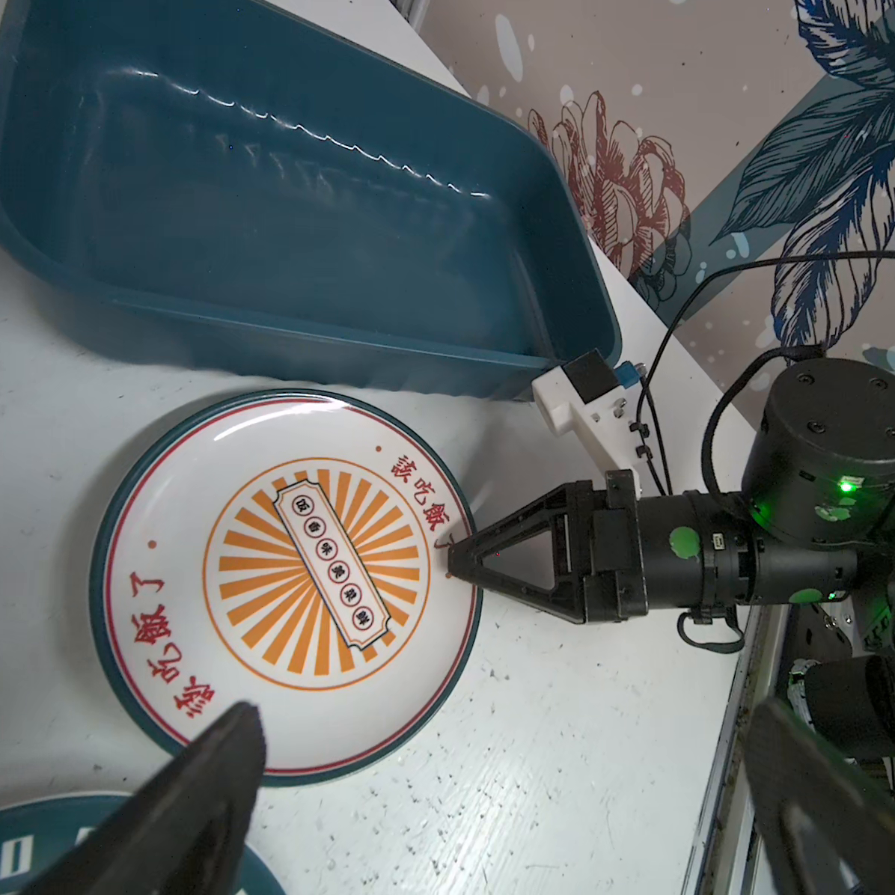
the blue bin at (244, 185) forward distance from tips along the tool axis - 31.2 centimetres
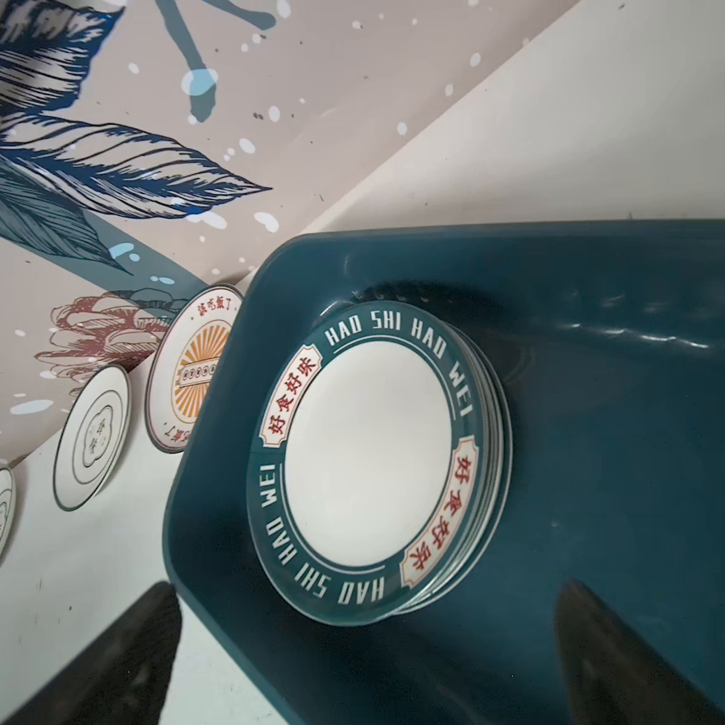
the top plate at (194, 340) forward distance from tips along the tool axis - 38.7 centimetres
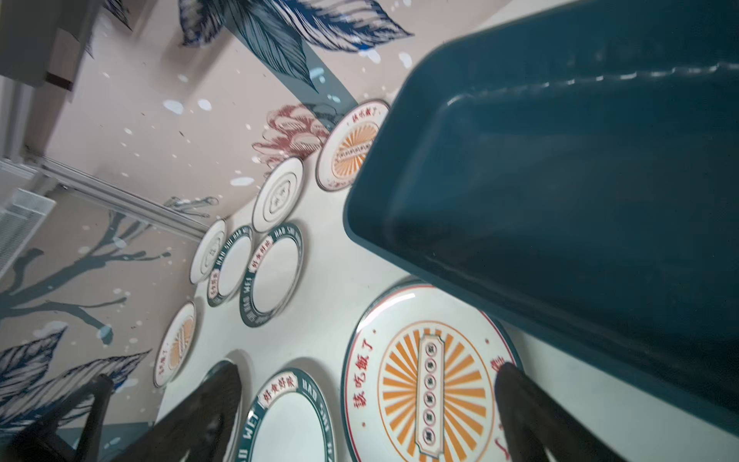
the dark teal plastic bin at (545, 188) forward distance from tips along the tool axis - 16.2 centimetres
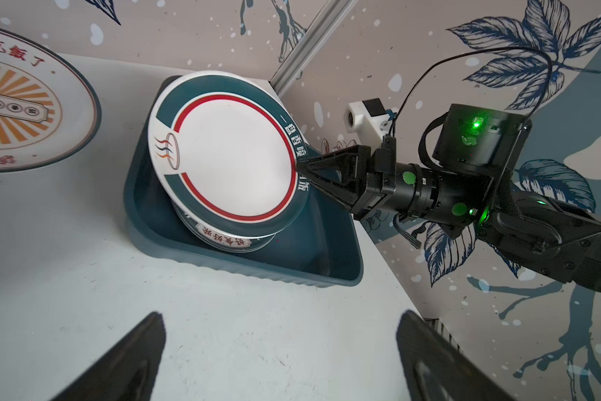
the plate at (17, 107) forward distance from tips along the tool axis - 20.5 centimetres
